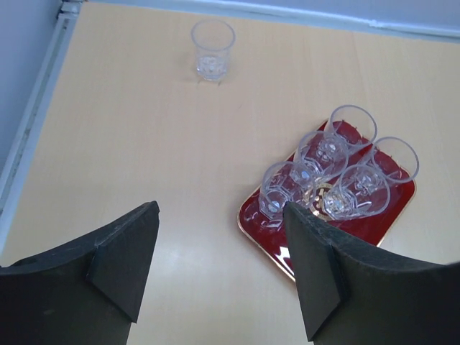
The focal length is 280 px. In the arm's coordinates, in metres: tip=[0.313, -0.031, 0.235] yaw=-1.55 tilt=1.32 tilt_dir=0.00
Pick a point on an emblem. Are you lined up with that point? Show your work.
Emblem: pixel (320, 192)
Spot straight below the gripper: (210, 264)
Error right in the picture ≈ 0.150 m
Error up in the picture ≈ 0.096 m
Picture right, in the arm's axes = (cos(yaw), sin(yaw)) = (cos(-1.55), sin(-1.55)) = (0.021, -1.000)
Picture up, in the arm's axes = (-sin(yaw), cos(yaw)) = (1.000, 0.021)
Move = error right × picture right + error up × picture up = 0.150 × (0.021, -1.000) + 0.096 × (1.000, 0.021) = (0.099, -0.148) m
Target = tip + move = (0.313, -0.031) + (0.099, -0.148) = (0.412, -0.179) m
Length of the move = √(0.099² + (-0.148)²) = 0.178 m
Lined up (within 0.02 m)? 0.178 ≥ 0.02, so no
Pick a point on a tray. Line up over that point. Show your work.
Tray: pixel (259, 219)
Spot straight below the gripper: (210, 264)
Error right in the picture ≈ 0.062 m
Error up in the picture ≈ 0.056 m
Picture right, in the arm's axes = (cos(yaw), sin(yaw)) = (cos(-1.55), sin(-1.55)) = (0.021, -1.000)
Picture up, in the arm's axes = (-sin(yaw), cos(yaw)) = (1.000, 0.021)
Move = error right × picture right + error up × picture up = 0.062 × (0.021, -1.000) + 0.056 × (1.000, 0.021) = (0.057, -0.061) m
Target = tip + move = (0.313, -0.031) + (0.057, -0.061) = (0.370, -0.092) m
Length of the move = √(0.057² + (-0.061)²) = 0.083 m
Lined up to begin with (within 0.02 m)? 0.083 ≥ 0.02, so no
